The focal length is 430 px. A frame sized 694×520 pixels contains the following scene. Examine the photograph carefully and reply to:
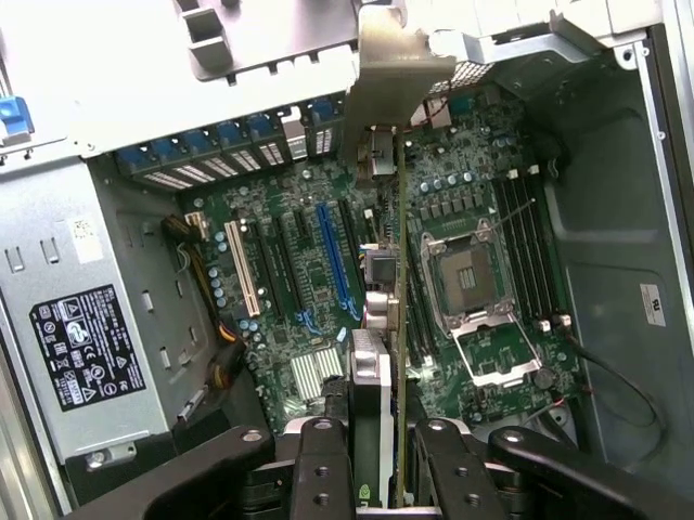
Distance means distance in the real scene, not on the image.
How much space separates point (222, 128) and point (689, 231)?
29.2cm

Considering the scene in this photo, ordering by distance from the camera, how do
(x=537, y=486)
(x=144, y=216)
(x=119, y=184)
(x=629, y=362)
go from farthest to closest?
(x=629, y=362), (x=144, y=216), (x=119, y=184), (x=537, y=486)

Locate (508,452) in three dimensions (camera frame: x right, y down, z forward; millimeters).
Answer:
(38, 44, 99)

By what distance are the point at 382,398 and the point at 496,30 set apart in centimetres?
23.9

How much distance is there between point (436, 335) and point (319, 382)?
0.119 m

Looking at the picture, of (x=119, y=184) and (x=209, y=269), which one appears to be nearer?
(x=119, y=184)

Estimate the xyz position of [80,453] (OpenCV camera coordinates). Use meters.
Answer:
(-0.156, 0.110, 0.248)

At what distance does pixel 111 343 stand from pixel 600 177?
359 mm

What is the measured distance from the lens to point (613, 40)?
0.248 m

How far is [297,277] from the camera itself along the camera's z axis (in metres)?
0.390

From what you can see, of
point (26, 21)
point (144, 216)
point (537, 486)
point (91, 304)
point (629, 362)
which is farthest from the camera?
point (26, 21)

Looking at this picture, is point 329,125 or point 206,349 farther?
point 206,349

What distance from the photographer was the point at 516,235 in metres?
0.402

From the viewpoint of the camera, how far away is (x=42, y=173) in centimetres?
23.6

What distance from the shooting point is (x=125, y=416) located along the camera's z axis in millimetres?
248

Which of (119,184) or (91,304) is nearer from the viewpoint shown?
(91,304)

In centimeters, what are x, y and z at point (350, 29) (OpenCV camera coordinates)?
(0.5, -22.2, 39.8)

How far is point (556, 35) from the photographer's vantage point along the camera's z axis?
0.258 metres

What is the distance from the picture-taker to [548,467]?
9.3 centimetres

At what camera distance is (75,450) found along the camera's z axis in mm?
248

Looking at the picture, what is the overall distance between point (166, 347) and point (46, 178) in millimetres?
122

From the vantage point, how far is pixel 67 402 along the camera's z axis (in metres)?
0.245

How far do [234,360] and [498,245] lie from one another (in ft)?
0.847
